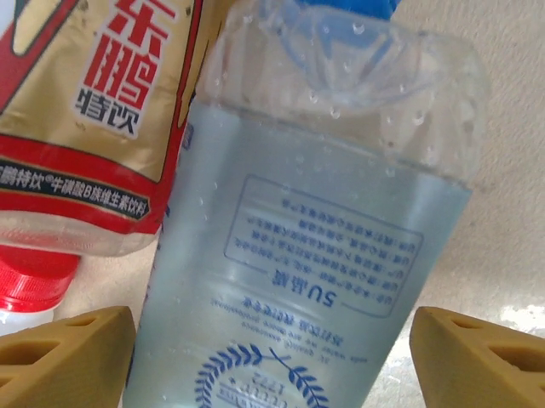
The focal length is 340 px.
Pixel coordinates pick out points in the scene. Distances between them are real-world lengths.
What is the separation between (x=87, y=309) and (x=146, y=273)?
38 mm

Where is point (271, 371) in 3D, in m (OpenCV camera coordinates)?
(0.000, 0.033, 0.066)

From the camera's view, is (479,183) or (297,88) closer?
(297,88)

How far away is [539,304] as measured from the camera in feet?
0.333

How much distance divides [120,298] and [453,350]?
12.5cm

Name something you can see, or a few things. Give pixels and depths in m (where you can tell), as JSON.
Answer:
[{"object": "clear bottle", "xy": [306, 256]}, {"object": "red-and-gold labelled bottle", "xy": [94, 102], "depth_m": 0.064}]

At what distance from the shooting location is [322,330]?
0.203ft

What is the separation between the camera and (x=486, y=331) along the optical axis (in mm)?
74

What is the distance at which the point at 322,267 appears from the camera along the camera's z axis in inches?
2.37

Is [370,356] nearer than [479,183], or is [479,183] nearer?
[370,356]

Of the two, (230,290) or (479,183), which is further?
(479,183)

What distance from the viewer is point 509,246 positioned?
101 millimetres

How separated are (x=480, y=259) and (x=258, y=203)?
8.2 cm

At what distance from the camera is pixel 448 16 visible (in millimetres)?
94

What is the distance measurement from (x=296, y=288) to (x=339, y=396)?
2.3cm

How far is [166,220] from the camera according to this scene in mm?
74

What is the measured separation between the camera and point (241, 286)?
0.212ft

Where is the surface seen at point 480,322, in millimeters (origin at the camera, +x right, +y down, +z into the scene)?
(50, 29, 79)
